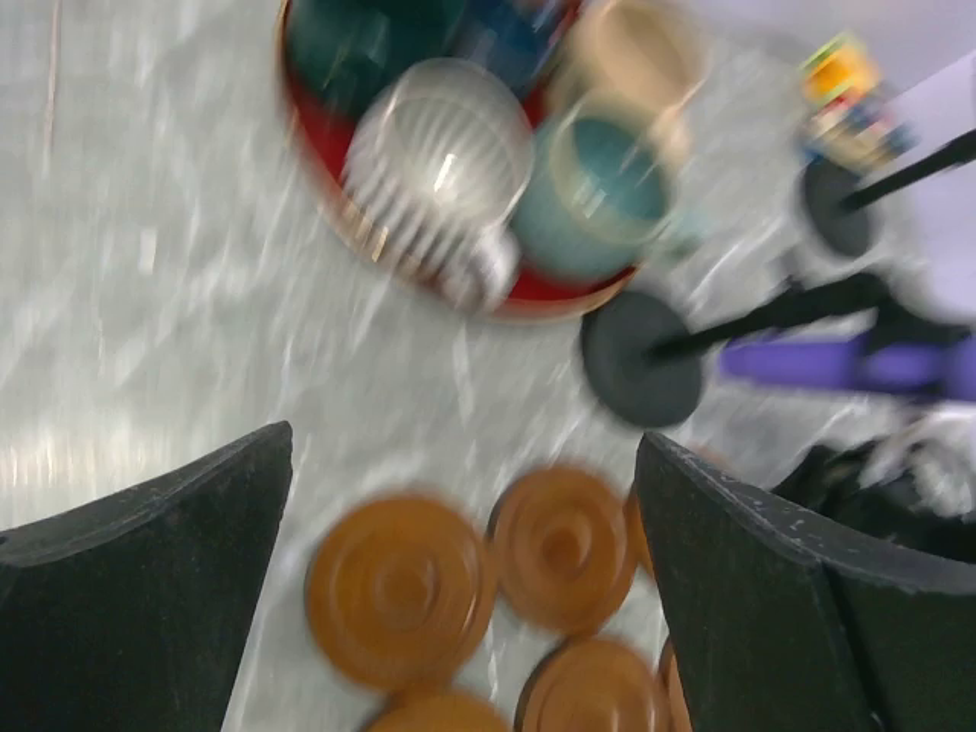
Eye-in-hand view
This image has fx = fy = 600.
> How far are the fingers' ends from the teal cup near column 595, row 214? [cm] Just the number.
24.0
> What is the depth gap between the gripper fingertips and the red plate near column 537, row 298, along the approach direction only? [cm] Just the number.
21.9
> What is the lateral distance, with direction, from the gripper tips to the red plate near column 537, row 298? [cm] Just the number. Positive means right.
3.8
